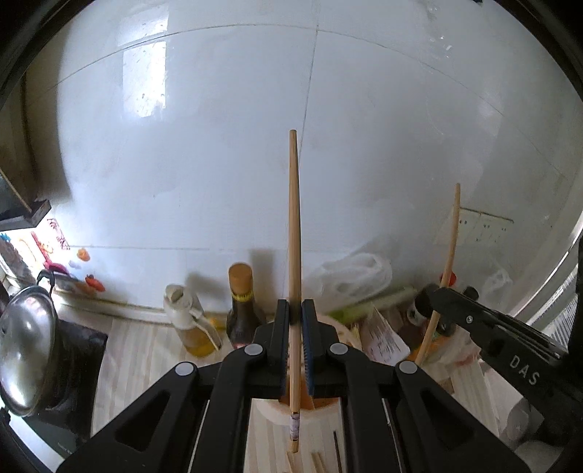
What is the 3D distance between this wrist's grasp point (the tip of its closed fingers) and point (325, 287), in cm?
25.1

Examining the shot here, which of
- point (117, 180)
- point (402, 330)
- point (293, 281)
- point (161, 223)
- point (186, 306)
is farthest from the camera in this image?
point (402, 330)

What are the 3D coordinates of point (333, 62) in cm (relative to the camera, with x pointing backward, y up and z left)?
(-16.3, 18.4, -3.9)

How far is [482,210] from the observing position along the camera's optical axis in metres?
0.307

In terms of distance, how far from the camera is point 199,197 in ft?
0.845

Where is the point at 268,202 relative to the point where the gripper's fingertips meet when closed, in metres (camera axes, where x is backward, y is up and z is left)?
(-0.144, 0.092, 0.032)

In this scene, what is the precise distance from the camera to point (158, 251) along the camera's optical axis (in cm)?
31.0

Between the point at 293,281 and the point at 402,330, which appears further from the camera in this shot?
the point at 402,330

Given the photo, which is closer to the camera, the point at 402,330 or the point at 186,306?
the point at 186,306

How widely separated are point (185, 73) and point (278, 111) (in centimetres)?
10.9

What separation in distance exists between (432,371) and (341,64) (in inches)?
24.32

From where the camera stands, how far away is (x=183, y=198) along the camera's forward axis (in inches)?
10.02

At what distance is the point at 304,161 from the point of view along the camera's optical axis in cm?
24.1

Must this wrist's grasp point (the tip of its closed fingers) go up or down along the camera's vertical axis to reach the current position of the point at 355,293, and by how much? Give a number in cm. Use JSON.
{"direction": "down", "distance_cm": 4.2}

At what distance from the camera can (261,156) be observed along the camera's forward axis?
0.232 m

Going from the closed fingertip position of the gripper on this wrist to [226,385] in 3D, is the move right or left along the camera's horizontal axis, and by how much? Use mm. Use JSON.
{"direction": "left", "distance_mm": 21}

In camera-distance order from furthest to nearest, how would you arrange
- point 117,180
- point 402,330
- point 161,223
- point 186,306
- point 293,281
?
point 402,330, point 186,306, point 161,223, point 117,180, point 293,281

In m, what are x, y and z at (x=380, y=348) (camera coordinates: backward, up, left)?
(-0.347, -0.179, -0.152)

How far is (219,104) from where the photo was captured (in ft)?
0.605

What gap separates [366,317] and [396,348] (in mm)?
94

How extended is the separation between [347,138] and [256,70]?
0.124 metres

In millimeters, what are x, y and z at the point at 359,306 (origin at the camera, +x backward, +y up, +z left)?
(-393, -109, -121)

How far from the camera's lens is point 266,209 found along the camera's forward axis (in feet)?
0.924

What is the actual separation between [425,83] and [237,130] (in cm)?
22.4

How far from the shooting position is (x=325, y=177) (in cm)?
25.8

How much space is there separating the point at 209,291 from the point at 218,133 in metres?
0.281

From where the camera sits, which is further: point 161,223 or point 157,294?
point 157,294
